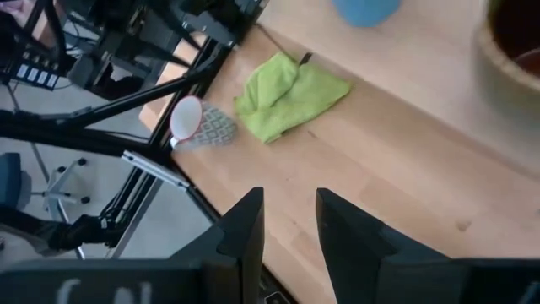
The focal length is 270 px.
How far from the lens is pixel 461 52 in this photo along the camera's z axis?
0.251 m

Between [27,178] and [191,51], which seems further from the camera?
[27,178]

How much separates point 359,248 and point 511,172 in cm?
37.3

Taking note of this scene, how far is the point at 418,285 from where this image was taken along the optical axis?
0.047 metres

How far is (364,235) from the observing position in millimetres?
68

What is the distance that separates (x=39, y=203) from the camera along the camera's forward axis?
8.328ft

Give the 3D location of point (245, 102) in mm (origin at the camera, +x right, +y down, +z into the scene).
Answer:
(-47, -95, 541)

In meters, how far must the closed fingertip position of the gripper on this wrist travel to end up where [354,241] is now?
0.040

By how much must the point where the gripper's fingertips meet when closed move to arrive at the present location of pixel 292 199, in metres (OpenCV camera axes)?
(0.028, 0.065, 0.364)

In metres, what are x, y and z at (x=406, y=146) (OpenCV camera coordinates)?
(0.196, -0.006, 0.393)

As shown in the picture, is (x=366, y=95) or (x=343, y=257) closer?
(x=343, y=257)

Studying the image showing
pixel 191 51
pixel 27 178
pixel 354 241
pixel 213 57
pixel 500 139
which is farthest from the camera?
pixel 27 178

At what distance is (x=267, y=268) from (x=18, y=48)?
6.345 ft

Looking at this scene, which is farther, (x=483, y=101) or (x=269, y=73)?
(x=269, y=73)

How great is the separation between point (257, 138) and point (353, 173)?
0.642 ft

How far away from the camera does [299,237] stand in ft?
1.489

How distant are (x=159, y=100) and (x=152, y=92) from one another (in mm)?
184

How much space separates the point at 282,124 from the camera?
1.579 ft

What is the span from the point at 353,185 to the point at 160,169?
407 millimetres

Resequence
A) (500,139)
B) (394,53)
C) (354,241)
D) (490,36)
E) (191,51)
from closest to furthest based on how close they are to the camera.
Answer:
(354,241) → (490,36) → (500,139) → (394,53) → (191,51)

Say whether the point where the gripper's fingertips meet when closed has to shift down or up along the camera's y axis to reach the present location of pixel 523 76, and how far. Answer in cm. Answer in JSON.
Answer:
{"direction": "up", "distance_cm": 5.5}

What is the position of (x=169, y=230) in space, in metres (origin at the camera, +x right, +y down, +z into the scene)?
(-0.661, 0.524, 1.795)

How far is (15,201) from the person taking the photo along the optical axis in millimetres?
2004

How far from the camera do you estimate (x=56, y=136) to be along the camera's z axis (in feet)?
1.569

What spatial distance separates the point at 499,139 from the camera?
0.741ft

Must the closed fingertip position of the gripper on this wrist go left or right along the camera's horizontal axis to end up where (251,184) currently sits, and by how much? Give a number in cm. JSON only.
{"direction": "left", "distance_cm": 4.5}

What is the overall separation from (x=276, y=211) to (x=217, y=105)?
0.898ft
